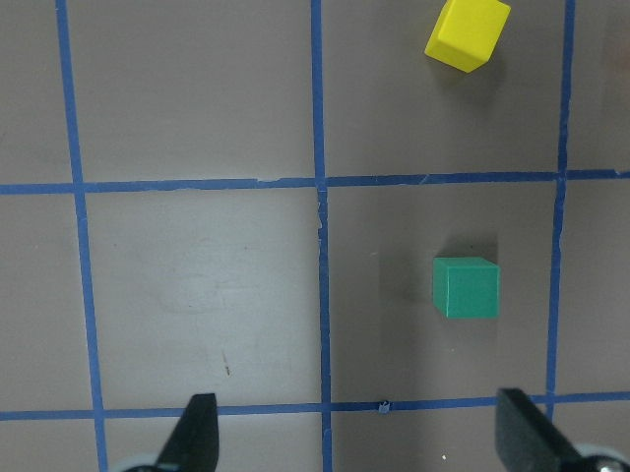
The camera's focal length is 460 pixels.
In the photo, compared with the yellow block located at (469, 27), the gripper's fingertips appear lower.
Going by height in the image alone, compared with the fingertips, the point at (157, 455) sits lower.
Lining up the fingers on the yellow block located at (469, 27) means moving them 116 mm to the right and 212 mm up.
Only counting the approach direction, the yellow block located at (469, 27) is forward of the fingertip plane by 248 mm.
